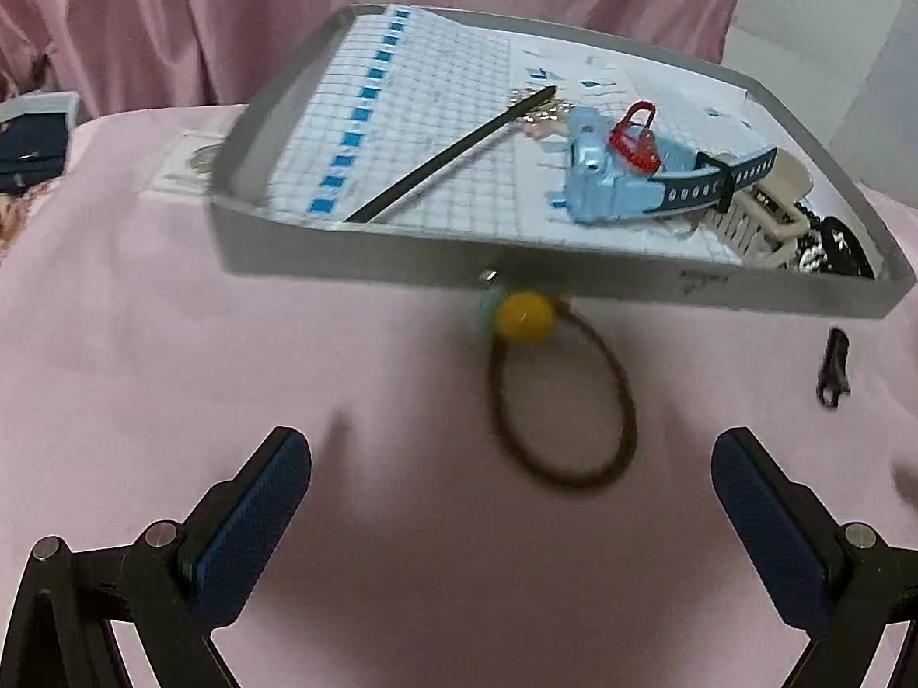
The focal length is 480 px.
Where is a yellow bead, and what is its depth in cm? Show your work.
Pixel: (525, 315)
Endpoints: (492, 317), (556, 317)
Size in the image = 556 - 492 = 64 px
Physical size ≈ 2.0 cm
Distance = focal length * physical size / size in the image = 480 * 2.0 / 64 = 15.0 cm
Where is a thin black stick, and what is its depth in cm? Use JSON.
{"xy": [448, 158], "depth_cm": 20.1}
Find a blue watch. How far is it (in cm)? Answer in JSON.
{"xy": [620, 179], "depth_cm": 18.2}
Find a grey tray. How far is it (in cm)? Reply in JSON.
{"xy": [558, 282], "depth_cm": 17.2}
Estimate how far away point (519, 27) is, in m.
0.320
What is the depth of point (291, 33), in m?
0.638
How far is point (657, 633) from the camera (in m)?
0.106
